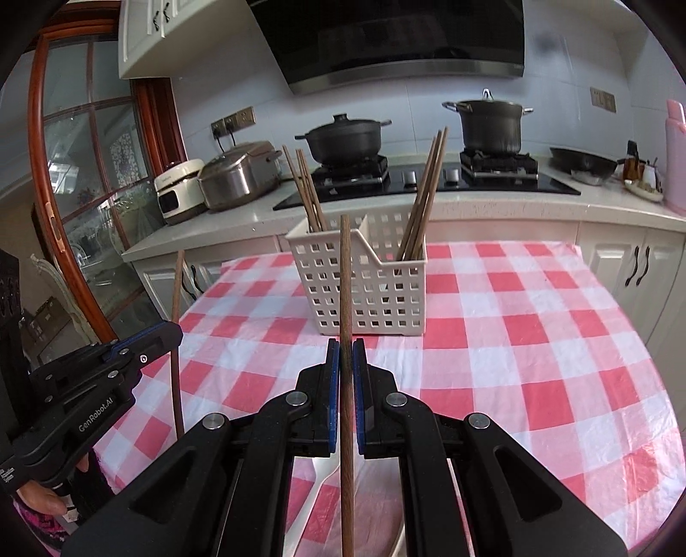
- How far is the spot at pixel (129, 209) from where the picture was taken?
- 1.115 meters
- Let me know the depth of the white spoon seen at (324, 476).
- 0.187 meters
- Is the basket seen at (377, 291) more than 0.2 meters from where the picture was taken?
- Yes
